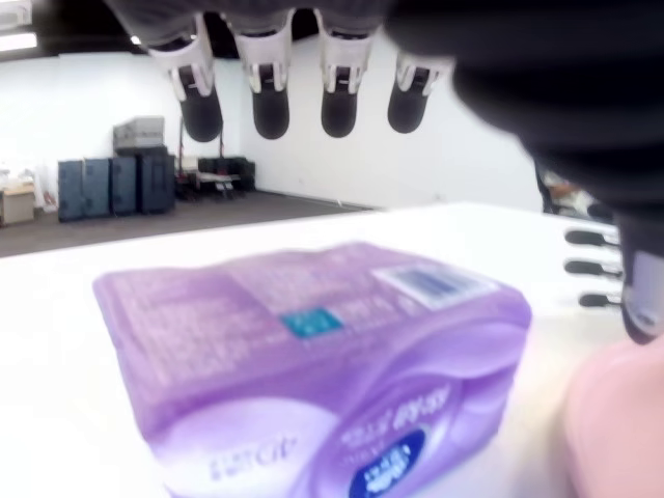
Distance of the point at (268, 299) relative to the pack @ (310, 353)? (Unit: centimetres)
Somewhere around 2.3 centimetres.
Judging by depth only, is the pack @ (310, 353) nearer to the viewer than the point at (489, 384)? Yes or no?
Yes
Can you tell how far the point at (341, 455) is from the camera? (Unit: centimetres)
It's roughly 8.5 centimetres from the lens.
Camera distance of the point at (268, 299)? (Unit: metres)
0.102 metres, roughly.
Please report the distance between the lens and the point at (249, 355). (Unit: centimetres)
It's roughly 8.0 centimetres from the lens.
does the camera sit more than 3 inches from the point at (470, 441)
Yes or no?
Yes
